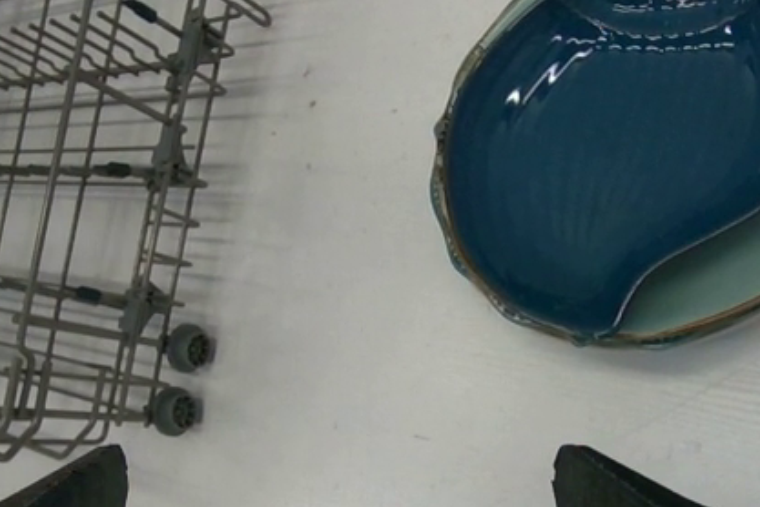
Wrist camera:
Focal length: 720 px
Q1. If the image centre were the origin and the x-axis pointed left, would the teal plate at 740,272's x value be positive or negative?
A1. negative

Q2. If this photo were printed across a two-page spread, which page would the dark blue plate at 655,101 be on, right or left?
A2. right

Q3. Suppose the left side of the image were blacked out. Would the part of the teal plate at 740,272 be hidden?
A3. no

